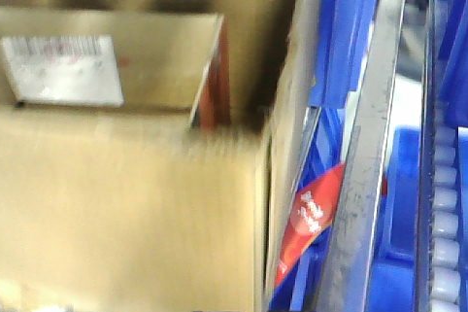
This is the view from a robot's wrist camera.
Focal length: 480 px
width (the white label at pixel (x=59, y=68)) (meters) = 0.059
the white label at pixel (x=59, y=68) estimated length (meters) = 0.096
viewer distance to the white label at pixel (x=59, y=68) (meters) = 0.405
